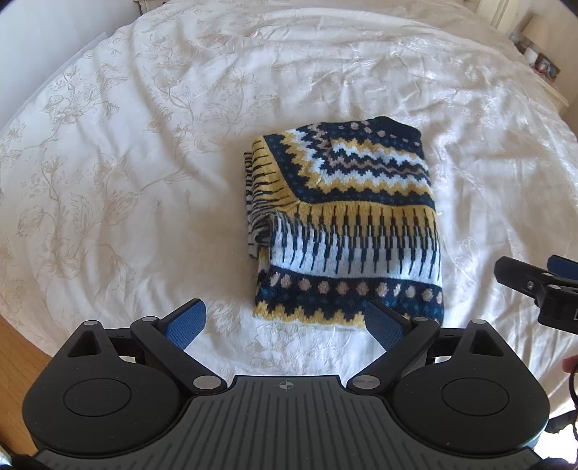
quick q: the spot at pixel column 163, row 438 farther from cam than the spot at pixel column 167, row 221? Reply YES or NO.
NO
quick q: the spot at pixel column 371, row 64 farther from cam than the white floral bedspread at pixel column 145, row 163? Reply YES or NO.
YES
Checking: how far is the spot at pixel column 190, row 192 from my camera right now, in millimeters? Leave out the unit.
298
camera to the knitted sweater at pixel column 347, row 221 distance pls
(in millimeters) Leave out the unit.
268
Could you estimate how far the spot at pixel column 83, row 150 is from the camera, in millimeters? Leave out the unit.
297
